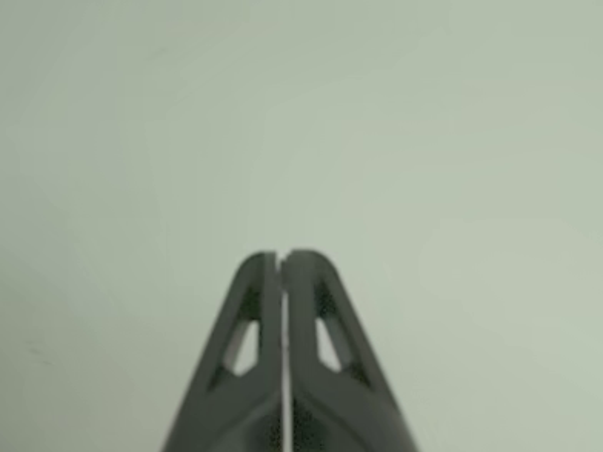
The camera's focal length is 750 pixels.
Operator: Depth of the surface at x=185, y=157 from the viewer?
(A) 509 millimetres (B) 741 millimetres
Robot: (B) 741 millimetres
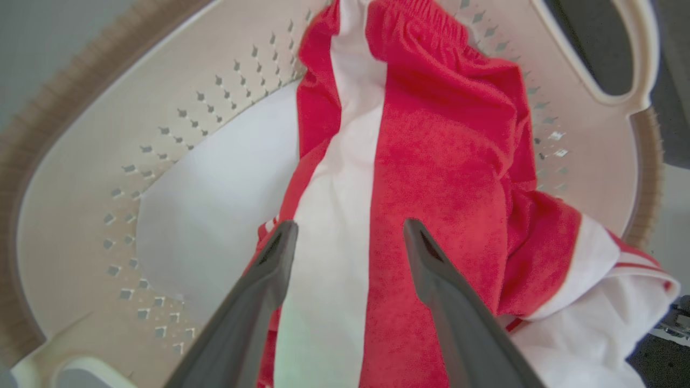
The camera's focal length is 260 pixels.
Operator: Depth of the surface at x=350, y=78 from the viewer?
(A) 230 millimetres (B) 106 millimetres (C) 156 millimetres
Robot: (C) 156 millimetres
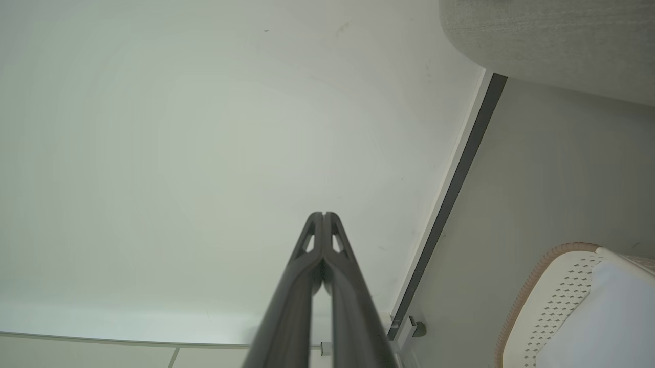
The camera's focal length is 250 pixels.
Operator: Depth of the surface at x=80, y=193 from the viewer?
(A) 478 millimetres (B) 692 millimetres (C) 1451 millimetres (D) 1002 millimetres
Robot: (B) 692 millimetres
